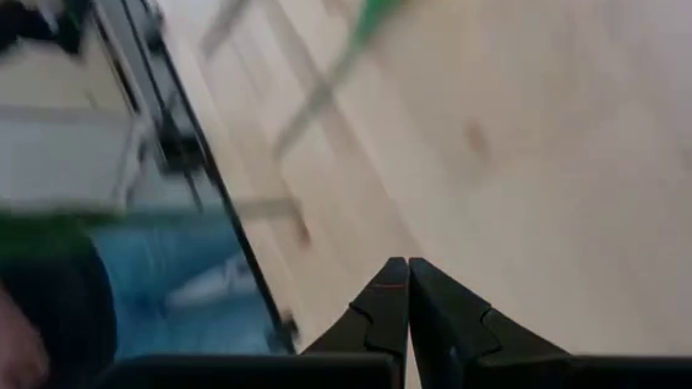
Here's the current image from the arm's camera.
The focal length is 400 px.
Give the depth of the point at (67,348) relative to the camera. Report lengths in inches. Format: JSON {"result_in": 27.3}
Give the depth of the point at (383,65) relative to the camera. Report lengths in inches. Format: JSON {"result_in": 10.2}
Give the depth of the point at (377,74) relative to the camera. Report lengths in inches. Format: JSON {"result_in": 10.4}
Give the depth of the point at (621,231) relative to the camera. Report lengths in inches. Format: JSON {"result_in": 6.7}
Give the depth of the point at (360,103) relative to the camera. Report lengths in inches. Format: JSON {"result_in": 10.9}
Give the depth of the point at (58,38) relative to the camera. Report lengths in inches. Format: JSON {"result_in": 27.9}
